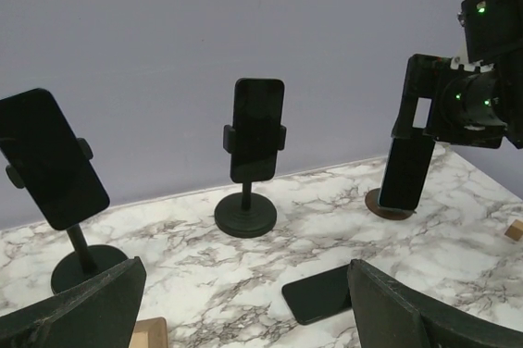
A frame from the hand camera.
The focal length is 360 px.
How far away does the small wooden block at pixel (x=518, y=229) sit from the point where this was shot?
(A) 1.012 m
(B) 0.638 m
B

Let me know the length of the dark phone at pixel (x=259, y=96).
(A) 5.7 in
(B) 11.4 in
A

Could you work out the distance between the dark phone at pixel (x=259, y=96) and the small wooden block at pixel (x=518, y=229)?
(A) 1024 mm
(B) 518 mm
B

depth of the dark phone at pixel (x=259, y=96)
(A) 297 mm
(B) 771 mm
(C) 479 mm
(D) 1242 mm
C

